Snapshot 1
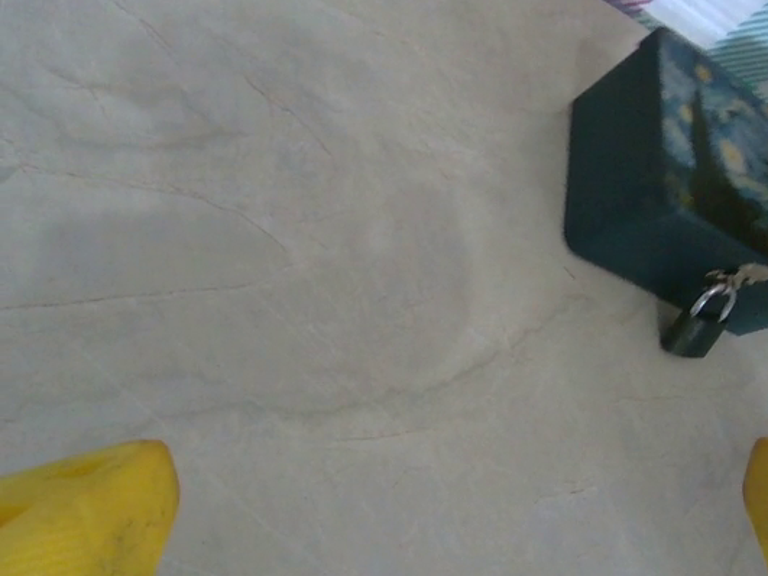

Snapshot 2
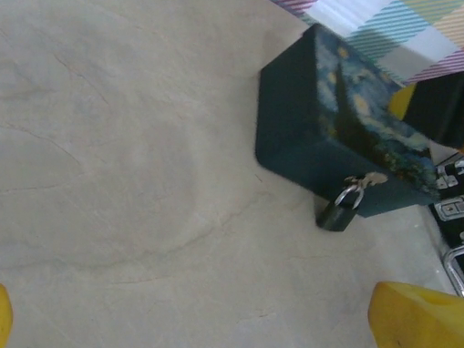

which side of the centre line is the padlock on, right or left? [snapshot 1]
right
